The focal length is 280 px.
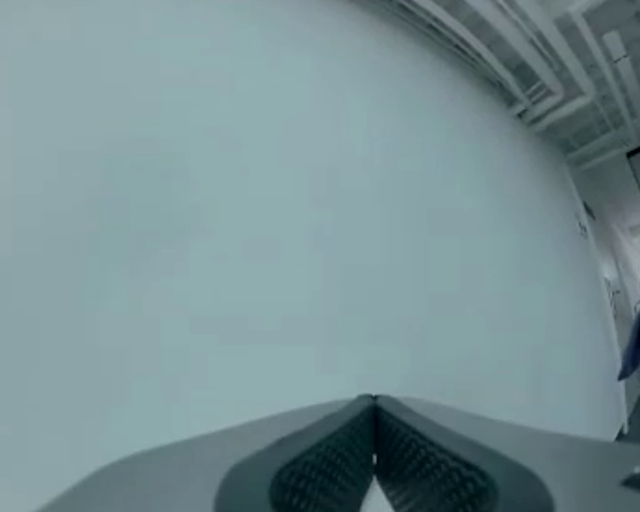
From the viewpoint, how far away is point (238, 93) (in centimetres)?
53.9

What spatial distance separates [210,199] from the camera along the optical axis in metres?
0.45

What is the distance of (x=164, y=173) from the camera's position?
1.394 feet

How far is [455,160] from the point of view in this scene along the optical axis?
0.84m

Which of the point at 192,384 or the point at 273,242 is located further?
the point at 273,242

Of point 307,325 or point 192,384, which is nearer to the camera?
point 192,384

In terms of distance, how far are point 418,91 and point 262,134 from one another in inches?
27.16

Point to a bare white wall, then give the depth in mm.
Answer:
[143,192], 402 mm

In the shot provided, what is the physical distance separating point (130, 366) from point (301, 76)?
695mm

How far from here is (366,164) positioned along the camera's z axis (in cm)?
63.0

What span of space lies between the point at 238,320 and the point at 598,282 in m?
2.19

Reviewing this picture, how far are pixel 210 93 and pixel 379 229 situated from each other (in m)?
0.45

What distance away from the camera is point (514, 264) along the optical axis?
0.81 meters

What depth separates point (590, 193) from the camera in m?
1.97

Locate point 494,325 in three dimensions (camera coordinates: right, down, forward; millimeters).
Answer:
(467, 192, 654)

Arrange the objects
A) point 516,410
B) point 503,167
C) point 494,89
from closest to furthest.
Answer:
point 516,410 → point 503,167 → point 494,89

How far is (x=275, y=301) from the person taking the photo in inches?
17.11

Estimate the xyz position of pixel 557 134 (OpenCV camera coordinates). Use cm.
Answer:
(204.3, -109.5, 180.7)
